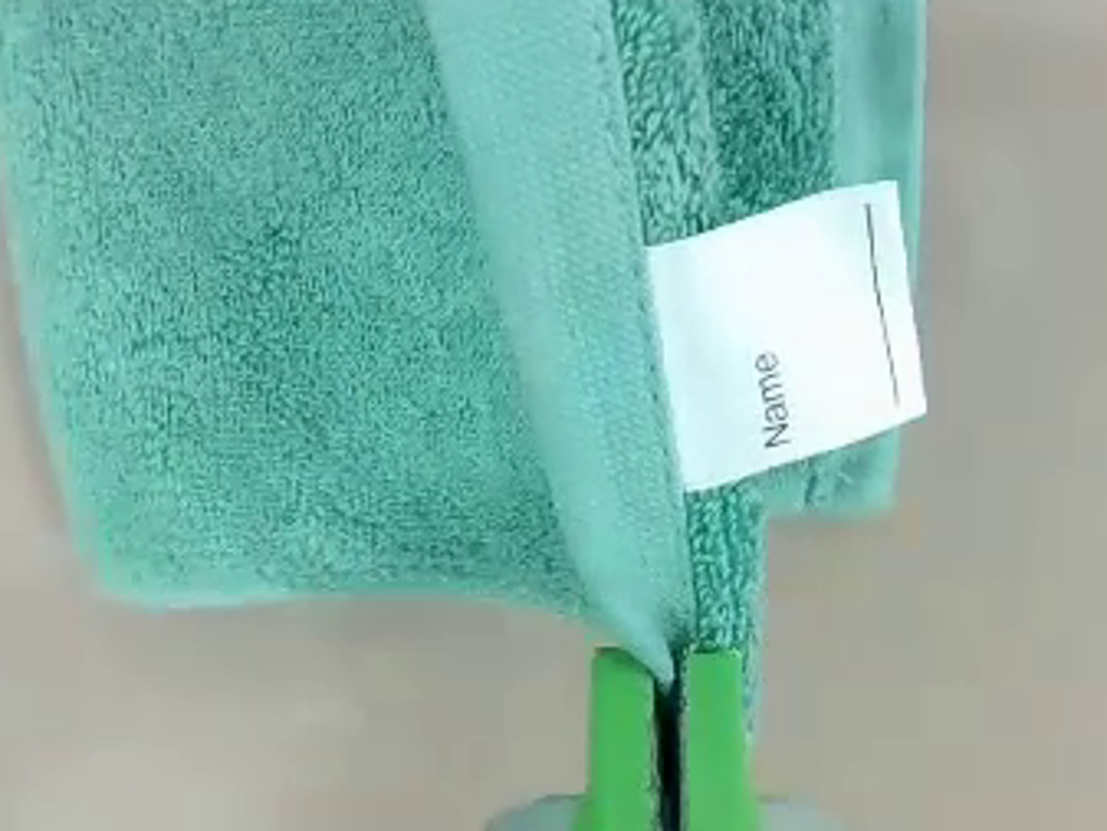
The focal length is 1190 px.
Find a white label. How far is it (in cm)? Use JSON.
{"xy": [783, 307], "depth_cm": 14.5}
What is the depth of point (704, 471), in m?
0.142
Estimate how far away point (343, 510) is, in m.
0.208
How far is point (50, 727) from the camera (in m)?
0.238
